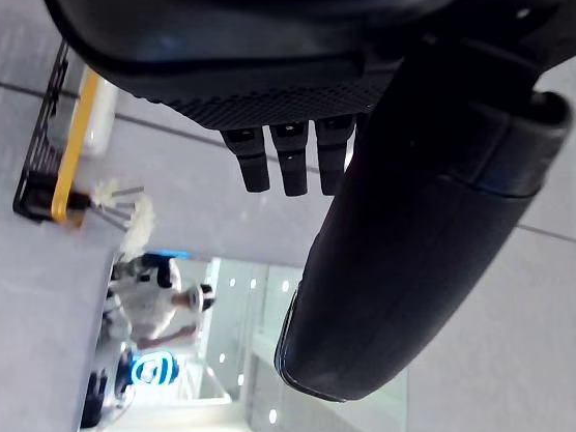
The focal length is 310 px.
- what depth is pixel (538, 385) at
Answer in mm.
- About 888mm
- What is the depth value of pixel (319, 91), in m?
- About 0.067m
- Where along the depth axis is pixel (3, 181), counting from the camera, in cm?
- About 46.5cm
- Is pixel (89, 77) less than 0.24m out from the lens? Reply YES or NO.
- NO
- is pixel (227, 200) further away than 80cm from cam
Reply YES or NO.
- NO
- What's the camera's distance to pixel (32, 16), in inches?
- About 20.2in
